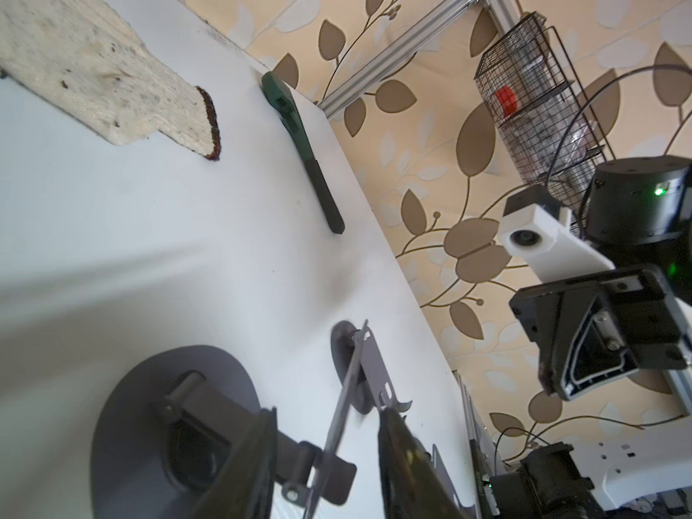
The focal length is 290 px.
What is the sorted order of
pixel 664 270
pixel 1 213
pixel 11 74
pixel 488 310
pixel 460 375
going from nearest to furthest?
pixel 1 213, pixel 11 74, pixel 664 270, pixel 488 310, pixel 460 375

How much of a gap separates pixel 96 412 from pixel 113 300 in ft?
0.138

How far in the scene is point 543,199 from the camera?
26.1cm

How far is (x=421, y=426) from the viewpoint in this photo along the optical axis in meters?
0.384

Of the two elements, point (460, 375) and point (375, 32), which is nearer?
point (375, 32)

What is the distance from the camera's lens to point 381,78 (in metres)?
0.715

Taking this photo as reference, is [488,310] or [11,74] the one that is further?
[488,310]

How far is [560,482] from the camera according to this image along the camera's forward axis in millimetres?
434

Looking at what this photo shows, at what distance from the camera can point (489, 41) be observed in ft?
2.124

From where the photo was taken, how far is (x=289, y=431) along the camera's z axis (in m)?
0.180

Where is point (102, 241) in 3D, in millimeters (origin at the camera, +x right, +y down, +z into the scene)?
(-112, -8, 126)

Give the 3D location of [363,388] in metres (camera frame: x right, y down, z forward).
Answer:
(0.016, 0.111, 0.270)

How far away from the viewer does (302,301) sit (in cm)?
25.4

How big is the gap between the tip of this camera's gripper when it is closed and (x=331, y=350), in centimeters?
17.0

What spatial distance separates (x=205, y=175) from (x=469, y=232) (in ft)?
2.166

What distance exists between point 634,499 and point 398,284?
1.419ft

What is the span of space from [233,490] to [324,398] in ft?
0.567

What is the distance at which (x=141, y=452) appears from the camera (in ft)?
0.351

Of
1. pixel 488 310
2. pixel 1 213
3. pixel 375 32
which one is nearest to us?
pixel 1 213

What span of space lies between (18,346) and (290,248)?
0.196 m

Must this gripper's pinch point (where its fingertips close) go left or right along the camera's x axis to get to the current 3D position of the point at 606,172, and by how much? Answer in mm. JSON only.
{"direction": "right", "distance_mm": 211}

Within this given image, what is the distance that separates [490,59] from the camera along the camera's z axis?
0.622 m

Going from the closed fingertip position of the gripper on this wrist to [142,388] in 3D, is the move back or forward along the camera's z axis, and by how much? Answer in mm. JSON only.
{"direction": "forward", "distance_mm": 21}

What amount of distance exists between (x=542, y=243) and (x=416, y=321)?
0.387 metres

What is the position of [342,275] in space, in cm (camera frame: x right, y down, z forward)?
(-0.5, 1.9, 36.2)

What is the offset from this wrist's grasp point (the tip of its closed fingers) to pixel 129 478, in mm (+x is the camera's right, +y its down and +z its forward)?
(-73, 25, 6)

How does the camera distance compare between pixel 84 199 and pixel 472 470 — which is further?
pixel 472 470
